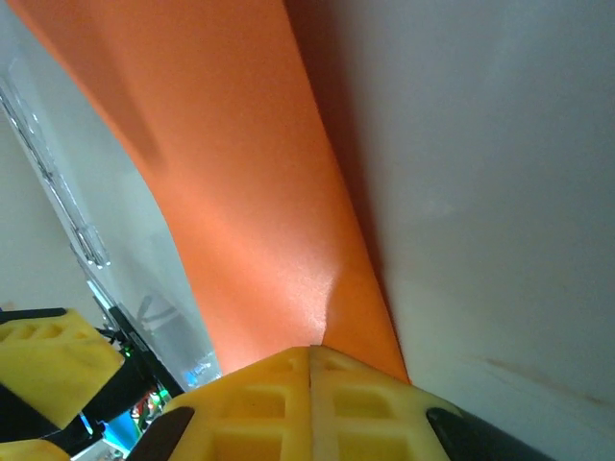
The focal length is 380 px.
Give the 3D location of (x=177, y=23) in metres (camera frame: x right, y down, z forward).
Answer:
(-0.025, -0.040, 0.072)

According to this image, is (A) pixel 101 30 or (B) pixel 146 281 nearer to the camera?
(A) pixel 101 30

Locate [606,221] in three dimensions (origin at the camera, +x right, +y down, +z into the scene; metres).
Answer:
(0.028, -0.001, 0.035)

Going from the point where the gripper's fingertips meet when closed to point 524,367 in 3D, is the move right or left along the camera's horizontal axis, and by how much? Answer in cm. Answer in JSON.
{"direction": "right", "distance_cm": 2.7}

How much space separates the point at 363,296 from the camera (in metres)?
0.07

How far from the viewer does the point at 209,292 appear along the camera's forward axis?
0.13 metres

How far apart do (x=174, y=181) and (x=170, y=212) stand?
0.062 feet

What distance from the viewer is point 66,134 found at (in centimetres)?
22.8

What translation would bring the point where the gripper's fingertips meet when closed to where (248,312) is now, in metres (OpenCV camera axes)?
(-0.018, -0.009, 0.017)

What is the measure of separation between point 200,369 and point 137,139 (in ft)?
0.52

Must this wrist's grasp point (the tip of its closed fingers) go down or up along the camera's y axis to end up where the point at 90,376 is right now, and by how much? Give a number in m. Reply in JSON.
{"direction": "down", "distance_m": 0.031}

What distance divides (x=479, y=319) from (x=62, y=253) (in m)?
0.71

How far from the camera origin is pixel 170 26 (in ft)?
0.24

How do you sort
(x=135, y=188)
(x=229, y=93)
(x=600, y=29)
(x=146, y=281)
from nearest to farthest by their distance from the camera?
(x=600, y=29) < (x=229, y=93) < (x=135, y=188) < (x=146, y=281)

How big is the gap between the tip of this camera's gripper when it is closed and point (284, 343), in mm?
11

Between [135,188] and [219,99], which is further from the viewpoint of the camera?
[135,188]

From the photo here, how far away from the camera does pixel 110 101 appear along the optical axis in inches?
4.70

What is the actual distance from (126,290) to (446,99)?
34.8 centimetres

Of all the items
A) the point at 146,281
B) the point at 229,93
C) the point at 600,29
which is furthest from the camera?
the point at 146,281

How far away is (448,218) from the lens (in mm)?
48

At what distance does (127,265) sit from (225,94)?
23.2cm

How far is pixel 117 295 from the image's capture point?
1.336ft

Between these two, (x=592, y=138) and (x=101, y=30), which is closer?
(x=592, y=138)

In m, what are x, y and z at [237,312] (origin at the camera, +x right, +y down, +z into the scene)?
(-0.021, 0.026, 0.118)

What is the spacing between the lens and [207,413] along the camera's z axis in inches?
2.44

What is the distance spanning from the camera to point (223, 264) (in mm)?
109

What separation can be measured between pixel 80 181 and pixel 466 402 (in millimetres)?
282
